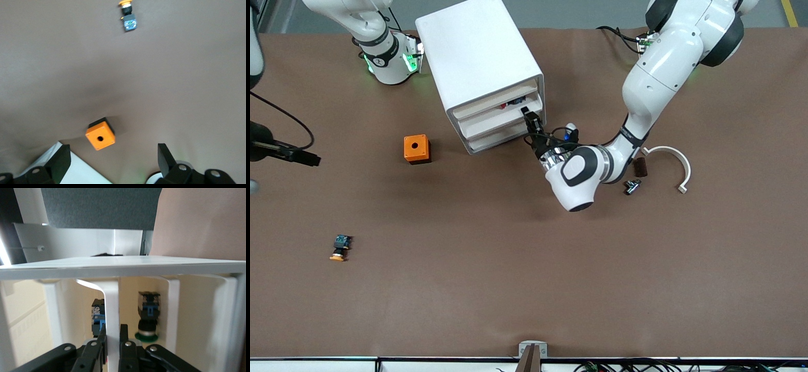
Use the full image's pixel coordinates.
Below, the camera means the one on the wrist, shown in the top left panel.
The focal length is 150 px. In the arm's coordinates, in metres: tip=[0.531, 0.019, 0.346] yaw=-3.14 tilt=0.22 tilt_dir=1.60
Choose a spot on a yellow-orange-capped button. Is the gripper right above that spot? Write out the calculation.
Yellow-orange-capped button: at (128, 15)
Where the gripper would land: (118, 76)
Offset right in the picture ≈ 0.029 m
Offset up in the picture ≈ 0.178 m
Picture right, in the arm's axes = (cos(yaw), sin(yaw)) = (cos(-3.14), sin(-3.14)) = (-1.000, -0.002)
Picture up, in the arm's axes = (-sin(yaw), cos(yaw)) = (0.002, -1.000)
Move = offset right × picture right + offset up × picture up = 0.029 × (-1.000, -0.002) + 0.178 × (0.002, -1.000) = (-0.029, -0.178) m
Goal = tip + move = (0.531, 0.019) + (-0.029, -0.178) = (0.502, -0.159) m
Length of the move = √((-0.029)² + (-0.178)²) = 0.180 m
Lined up (within 0.02 m)? 0.180 ≥ 0.02, so no
